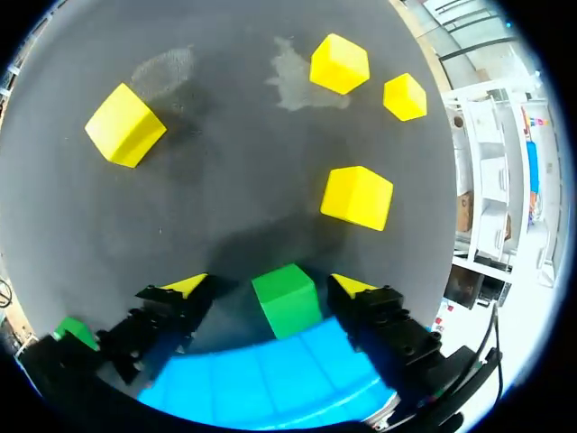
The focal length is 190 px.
How far into the scene is the green cube at (287,300), counting from the camera?
A: 13.4 centimetres
B: 8.4 centimetres
=> B
Find the distance between pixel (143,283) and the camera.
A: 4.3 centimetres
B: 9.3 centimetres
C: 2.9 centimetres
D: 6.3 centimetres
=> B
Using depth, how far is pixel (365,252) from the green cube at (287,300)?
A: 4.3 centimetres
B: 26.7 centimetres
C: 7.9 centimetres
D: 14.5 centimetres
=> C
